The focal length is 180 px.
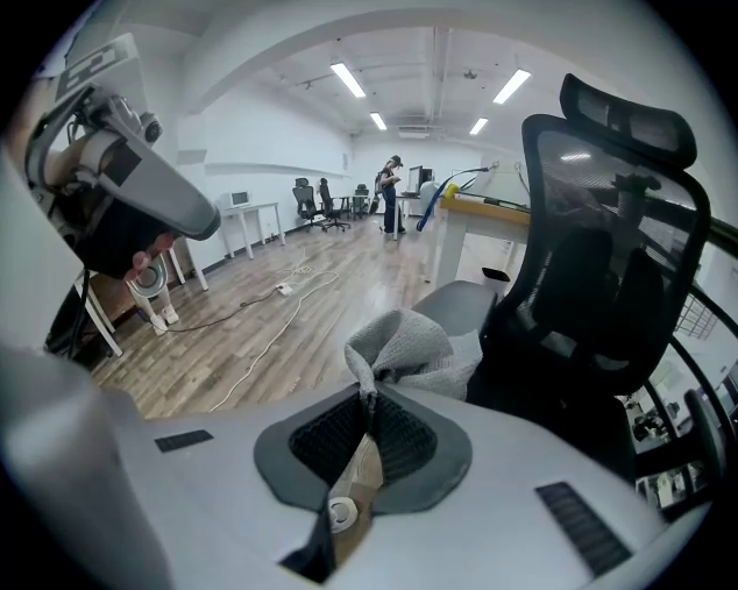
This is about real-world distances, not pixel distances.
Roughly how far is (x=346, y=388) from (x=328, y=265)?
6.656 feet

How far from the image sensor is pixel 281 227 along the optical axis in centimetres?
282.4

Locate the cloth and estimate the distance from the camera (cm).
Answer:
(406, 346), 11.6 cm

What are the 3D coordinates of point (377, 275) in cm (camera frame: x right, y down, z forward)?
(9.1, -20.6, 180.4)

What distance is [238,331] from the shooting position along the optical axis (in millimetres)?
1072

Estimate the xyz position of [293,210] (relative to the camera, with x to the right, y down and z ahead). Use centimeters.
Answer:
(-173.1, -196.1, 363.9)

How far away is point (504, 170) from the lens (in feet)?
1.359

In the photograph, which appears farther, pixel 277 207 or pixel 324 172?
pixel 324 172

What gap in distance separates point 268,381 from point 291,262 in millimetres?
1719

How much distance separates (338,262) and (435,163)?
4.608 m

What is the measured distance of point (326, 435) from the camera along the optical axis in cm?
6.8

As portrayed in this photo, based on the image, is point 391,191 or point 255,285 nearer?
point 255,285

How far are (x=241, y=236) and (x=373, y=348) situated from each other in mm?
3421

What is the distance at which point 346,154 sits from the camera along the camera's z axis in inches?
186.94

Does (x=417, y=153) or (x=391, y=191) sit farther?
(x=417, y=153)

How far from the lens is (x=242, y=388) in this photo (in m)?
0.715

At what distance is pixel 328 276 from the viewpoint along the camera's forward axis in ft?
5.884

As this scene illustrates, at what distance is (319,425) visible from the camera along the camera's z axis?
65 mm
